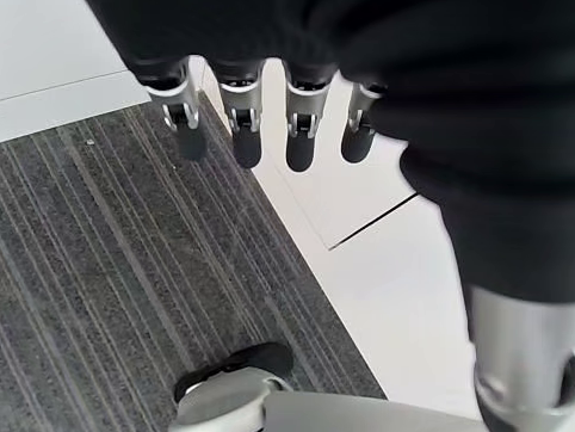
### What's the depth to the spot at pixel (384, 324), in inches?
Maybe 22.5 inches.

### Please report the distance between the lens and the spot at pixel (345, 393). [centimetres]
I'd estimate 65.2 centimetres.

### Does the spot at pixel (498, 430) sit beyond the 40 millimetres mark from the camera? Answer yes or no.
yes

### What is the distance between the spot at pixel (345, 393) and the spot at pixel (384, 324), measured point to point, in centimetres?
It comes to 17.7 centimetres.

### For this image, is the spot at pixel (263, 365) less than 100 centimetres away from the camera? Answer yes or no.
yes

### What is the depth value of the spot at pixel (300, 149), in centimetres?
Roughly 17.1 centimetres from the viewpoint.

